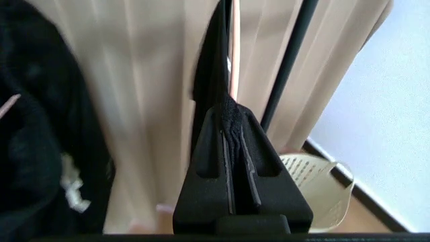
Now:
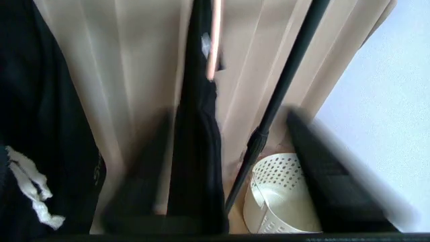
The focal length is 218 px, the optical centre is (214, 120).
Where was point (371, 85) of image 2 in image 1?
[370, 88]
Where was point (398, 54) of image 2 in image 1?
[394, 58]
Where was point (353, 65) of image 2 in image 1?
[352, 69]
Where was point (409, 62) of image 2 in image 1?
[406, 66]
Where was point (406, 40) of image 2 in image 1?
[402, 45]
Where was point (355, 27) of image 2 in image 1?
[352, 33]
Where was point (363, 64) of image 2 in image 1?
[361, 68]
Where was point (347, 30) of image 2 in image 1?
[344, 37]
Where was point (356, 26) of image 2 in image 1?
[353, 32]
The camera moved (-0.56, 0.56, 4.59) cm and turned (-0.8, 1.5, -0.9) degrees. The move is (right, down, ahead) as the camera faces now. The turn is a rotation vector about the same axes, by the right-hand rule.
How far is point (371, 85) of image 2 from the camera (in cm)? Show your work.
Match in image 1: (370, 88)
Lens distortion: small
With the camera's turn undone = (370, 88) rotated by (0.8, -1.5, 0.9) degrees = (362, 88)
Shift in x = 362 - 371 = -9 px, too small to triangulate
Depth ~ 94.1 cm
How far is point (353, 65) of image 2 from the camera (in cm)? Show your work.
Match in image 1: (352, 69)
Lens distortion: small
With the camera's turn undone = (352, 69) rotated by (0.8, -1.5, 0.9) degrees = (345, 69)
Shift in x = 345 - 353 = -8 px, too small to triangulate
Depth ~ 95.6 cm
